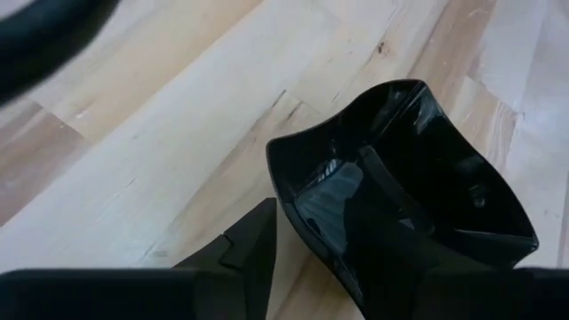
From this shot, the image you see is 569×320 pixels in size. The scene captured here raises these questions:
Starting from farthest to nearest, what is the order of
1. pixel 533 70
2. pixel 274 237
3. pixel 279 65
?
pixel 533 70
pixel 279 65
pixel 274 237

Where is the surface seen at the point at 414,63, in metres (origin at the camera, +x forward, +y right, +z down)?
(0.179, 0.080, -0.062)

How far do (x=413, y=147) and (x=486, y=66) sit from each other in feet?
0.436

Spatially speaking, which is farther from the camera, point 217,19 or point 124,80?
point 217,19

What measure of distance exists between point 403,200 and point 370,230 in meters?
0.042

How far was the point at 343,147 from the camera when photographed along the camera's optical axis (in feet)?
0.390

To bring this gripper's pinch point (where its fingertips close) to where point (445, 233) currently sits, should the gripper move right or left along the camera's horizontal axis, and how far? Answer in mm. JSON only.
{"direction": "right", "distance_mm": 51}

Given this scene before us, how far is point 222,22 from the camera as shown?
0.497 feet

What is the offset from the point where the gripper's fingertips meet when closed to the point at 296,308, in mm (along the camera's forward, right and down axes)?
(2, -6, 37)

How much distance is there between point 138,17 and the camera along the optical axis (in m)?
0.139

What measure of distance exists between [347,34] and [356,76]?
31mm

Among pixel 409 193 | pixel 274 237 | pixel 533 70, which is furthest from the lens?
pixel 533 70

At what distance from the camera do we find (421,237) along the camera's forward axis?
2.87 inches

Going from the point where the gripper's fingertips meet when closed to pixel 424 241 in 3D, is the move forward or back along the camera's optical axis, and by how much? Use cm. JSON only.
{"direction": "back", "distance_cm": 3.9}

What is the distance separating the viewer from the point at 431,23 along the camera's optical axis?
0.199m

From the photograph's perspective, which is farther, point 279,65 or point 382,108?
point 279,65

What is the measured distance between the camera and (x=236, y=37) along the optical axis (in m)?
0.150

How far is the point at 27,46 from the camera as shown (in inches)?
4.71

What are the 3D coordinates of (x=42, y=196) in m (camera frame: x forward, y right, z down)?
(0.102, -0.088, 0.012)

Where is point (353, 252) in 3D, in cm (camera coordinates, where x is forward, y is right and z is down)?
(9.5, 2.2, 2.9)

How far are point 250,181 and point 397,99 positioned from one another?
7.0 centimetres

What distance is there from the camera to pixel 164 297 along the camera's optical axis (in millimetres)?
36

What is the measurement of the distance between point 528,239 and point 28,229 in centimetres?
18.1

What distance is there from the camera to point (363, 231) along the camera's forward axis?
0.086 meters

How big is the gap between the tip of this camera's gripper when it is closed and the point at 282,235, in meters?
0.019

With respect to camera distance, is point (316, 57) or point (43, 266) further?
point (316, 57)

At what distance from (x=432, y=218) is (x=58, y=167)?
145 mm
